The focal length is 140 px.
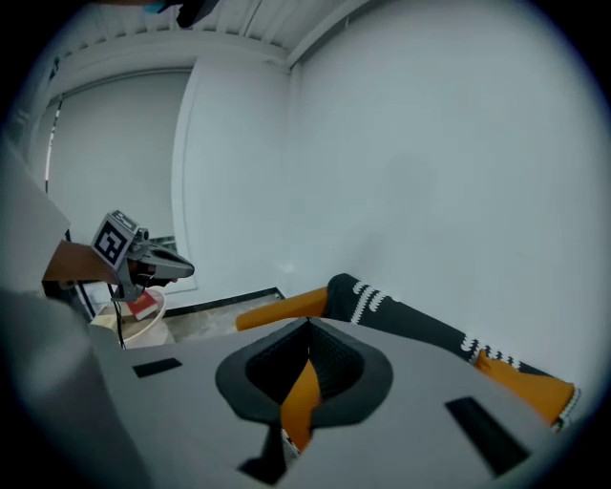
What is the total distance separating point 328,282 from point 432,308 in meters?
0.652

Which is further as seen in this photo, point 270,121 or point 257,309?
point 270,121

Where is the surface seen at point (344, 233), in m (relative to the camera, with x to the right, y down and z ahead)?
(0.220, -0.071, 0.858)

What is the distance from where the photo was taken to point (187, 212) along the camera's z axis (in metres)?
0.954

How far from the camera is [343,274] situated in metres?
0.883

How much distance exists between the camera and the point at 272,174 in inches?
48.31

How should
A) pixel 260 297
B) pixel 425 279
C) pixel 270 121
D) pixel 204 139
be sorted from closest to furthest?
1. pixel 425 279
2. pixel 204 139
3. pixel 270 121
4. pixel 260 297

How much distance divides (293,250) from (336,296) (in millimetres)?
640

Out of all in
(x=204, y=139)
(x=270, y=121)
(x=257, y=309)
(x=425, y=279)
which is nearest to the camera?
(x=425, y=279)

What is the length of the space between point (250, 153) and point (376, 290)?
1405 millimetres

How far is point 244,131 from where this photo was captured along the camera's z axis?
99.9 centimetres

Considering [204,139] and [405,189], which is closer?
[405,189]

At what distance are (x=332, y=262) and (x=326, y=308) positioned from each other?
0.309m

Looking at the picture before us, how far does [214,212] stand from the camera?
1.067 m

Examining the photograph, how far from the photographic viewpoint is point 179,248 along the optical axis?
979 millimetres

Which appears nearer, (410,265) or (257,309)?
(410,265)

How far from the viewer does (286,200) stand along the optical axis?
134.7 centimetres

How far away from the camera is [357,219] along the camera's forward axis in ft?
2.538

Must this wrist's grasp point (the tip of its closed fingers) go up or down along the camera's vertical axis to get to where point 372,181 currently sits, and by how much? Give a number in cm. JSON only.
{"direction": "up", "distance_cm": 38.1}

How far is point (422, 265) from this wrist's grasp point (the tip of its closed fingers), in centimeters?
64.8

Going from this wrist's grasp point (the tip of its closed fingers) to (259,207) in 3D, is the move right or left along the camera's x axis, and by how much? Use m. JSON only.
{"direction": "left", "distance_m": 0.437}

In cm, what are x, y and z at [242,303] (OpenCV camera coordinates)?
(-70.3, 61.9, 139.6)

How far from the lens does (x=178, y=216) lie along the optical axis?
0.918 meters

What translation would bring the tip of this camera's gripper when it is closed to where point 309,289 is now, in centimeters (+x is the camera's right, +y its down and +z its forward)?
(2.2, 32.6, 108.2)

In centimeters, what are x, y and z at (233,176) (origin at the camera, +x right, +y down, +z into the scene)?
(-62.9, -58.3, 106.8)

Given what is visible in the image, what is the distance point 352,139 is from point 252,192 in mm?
900

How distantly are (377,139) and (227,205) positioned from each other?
46.32 inches
